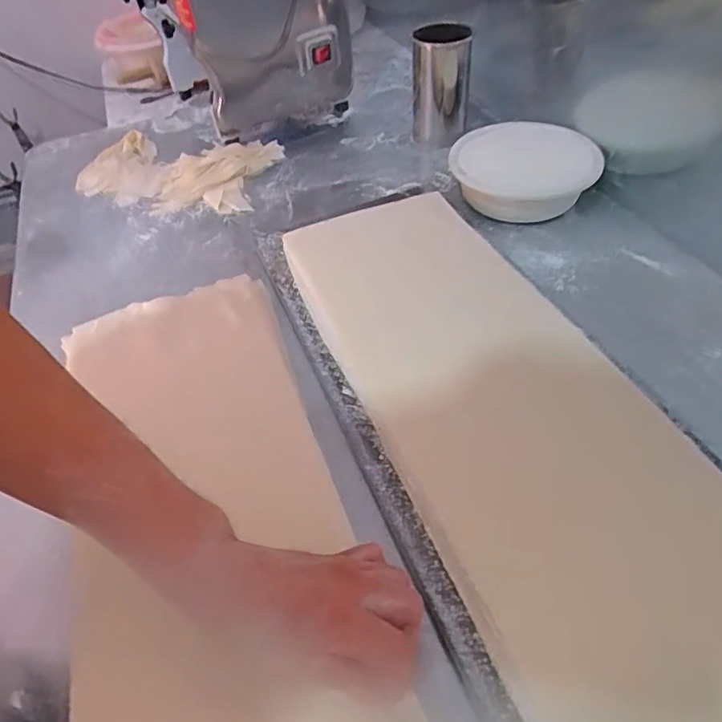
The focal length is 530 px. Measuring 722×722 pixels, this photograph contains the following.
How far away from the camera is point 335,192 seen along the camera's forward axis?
0.814 meters

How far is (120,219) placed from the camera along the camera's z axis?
0.818 metres

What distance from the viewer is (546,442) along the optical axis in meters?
0.468

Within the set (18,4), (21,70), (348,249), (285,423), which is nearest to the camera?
(285,423)

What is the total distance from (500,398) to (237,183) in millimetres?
562

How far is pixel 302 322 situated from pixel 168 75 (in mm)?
797

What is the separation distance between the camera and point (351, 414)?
0.509m

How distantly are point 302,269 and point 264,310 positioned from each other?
3.10 inches

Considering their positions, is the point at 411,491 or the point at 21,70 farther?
the point at 21,70

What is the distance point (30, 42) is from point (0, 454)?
1205mm

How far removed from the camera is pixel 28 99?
4.245ft

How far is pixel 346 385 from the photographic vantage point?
0.532 meters

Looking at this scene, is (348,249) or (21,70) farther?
(21,70)

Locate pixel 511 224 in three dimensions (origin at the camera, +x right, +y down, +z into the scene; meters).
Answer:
(0.205, -0.187, 0.722)

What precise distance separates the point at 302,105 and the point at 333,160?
0.168 m

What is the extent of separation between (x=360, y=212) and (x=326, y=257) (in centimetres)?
9.3

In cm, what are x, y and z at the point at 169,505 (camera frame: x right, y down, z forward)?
(-12.0, 9.1, 33.1)

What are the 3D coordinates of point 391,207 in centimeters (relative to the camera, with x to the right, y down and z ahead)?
(4.2, -20.8, 71.5)

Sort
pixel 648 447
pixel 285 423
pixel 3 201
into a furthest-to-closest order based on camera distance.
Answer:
pixel 3 201 > pixel 285 423 > pixel 648 447

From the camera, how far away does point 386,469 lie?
46.2cm

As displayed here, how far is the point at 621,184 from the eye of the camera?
2.405 feet

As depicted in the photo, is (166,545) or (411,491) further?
(411,491)

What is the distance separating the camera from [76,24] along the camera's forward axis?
105.5cm
